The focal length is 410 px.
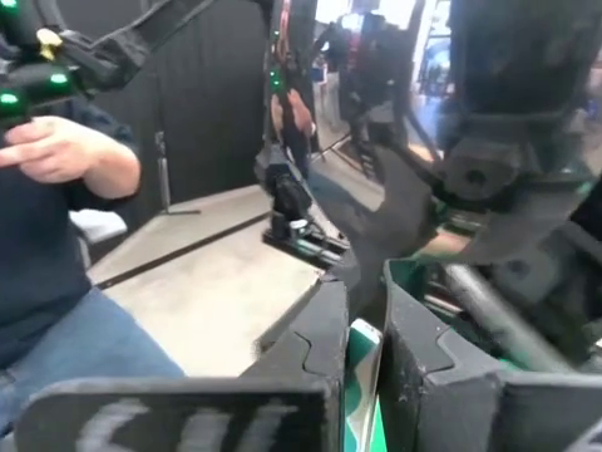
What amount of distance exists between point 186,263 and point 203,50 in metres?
1.168

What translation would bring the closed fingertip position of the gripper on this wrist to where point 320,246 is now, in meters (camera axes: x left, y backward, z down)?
(-0.017, -0.526, 0.013)

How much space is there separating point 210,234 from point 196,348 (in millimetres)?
937

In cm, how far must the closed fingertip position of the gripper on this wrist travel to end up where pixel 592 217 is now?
8.3

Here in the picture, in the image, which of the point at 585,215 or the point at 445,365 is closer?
the point at 445,365

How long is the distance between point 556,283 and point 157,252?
2160 millimetres

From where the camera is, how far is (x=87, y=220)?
727 mm

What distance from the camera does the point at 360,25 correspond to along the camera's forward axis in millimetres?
76

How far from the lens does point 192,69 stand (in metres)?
2.239

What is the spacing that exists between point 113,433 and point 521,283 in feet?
0.470

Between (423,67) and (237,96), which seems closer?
(423,67)

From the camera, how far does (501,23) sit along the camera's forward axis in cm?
6.6

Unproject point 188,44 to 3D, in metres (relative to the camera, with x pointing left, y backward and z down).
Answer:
(0.592, -2.162, -0.961)

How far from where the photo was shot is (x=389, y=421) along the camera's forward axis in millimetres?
83

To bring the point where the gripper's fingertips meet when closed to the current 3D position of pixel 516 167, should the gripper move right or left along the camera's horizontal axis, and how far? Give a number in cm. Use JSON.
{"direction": "right", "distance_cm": 2.7}

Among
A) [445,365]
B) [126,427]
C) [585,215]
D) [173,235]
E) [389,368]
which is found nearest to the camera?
[126,427]

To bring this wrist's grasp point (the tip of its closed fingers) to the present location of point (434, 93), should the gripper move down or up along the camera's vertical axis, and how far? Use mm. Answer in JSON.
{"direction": "up", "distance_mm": 44}

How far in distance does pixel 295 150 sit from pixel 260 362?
5.2 cm

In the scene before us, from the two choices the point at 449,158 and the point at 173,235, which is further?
the point at 173,235

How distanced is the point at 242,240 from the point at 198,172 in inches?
22.39

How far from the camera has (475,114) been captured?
2.94 inches

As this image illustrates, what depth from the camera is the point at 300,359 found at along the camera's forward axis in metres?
0.064

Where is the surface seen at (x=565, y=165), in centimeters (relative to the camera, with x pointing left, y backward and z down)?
(-5.2, -7.6, -1.2)

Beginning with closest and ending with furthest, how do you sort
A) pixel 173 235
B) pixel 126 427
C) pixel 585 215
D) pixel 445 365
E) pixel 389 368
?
1. pixel 126 427
2. pixel 445 365
3. pixel 389 368
4. pixel 585 215
5. pixel 173 235

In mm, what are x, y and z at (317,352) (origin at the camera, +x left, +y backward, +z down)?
(-3, -66, 21)

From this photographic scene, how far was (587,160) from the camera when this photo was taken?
0.076 metres

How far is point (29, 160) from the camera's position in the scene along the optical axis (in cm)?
42.9
